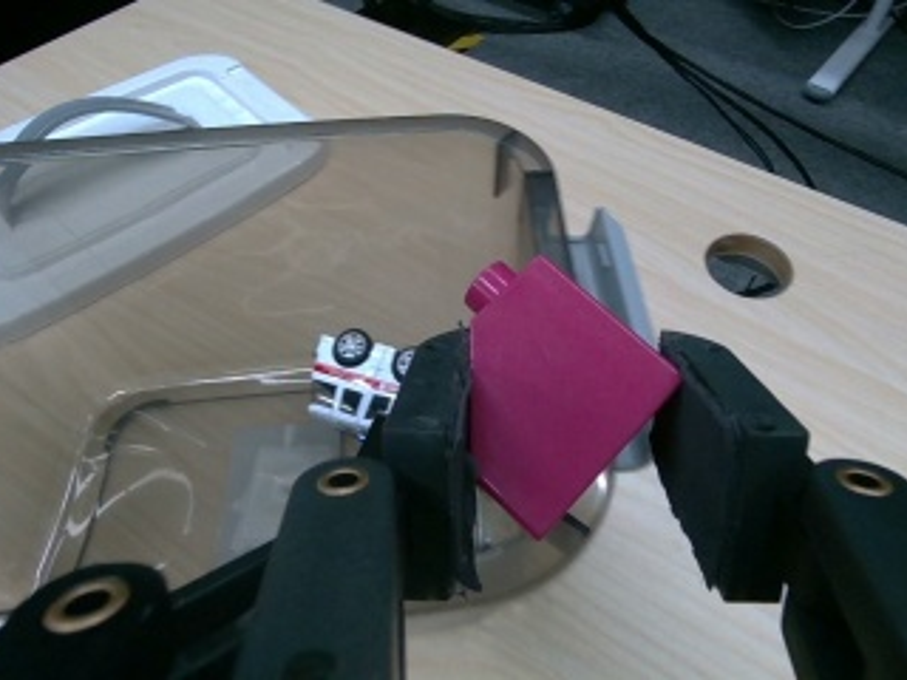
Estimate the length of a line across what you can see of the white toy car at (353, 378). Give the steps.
Actual size ≈ 3.8 cm
Edges: (336, 422), (369, 338)
Size in the image = √((369 − 336)² + (422 − 338)²) = 90 px
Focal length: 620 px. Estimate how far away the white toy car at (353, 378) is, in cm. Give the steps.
Distance from the camera = focal length × actual size ÷ size in the image = 620 × 3.8 ÷ 90 = 26.2 cm
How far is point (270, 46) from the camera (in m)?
0.484
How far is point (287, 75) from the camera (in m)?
0.462
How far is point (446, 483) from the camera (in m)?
0.072
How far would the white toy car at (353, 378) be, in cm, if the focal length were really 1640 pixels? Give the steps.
Distance from the camera = focal length × actual size ÷ size in the image = 1640 × 3.8 ÷ 90 = 69.2 cm
